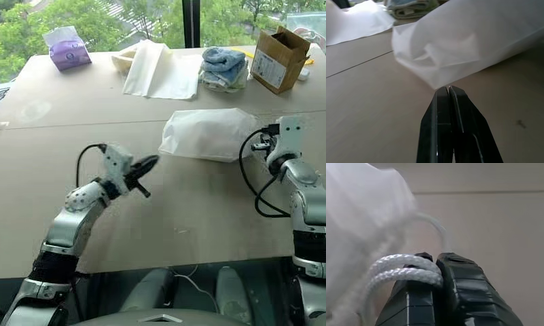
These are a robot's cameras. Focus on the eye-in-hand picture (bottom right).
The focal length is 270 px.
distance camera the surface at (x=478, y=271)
Approximately 0.076 meters.
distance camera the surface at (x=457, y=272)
Approximately 0.073 meters.
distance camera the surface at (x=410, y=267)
Approximately 0.077 meters.
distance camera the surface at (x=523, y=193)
Approximately 0.203 meters.
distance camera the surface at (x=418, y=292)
Approximately 0.069 meters.
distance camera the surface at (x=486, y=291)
Approximately 0.069 meters.
